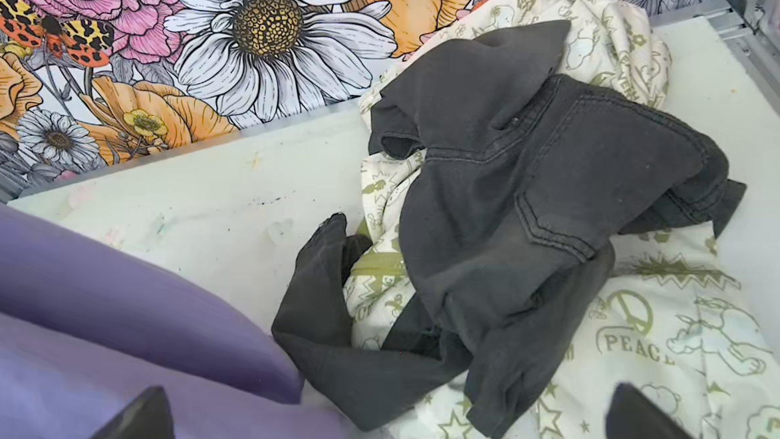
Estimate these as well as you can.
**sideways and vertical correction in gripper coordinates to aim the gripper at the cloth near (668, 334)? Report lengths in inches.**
Right 7.6 in; down 5.9 in

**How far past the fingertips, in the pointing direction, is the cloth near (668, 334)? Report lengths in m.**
Around 0.154 m

